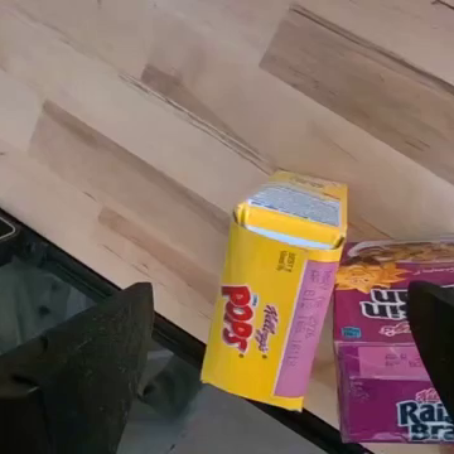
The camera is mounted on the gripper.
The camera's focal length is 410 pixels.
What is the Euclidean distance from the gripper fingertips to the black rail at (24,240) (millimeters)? 270
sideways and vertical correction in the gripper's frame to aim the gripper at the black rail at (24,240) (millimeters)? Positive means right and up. -180, -62
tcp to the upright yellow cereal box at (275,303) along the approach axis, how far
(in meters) 0.026
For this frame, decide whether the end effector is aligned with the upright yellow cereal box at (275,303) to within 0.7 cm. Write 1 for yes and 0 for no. 0
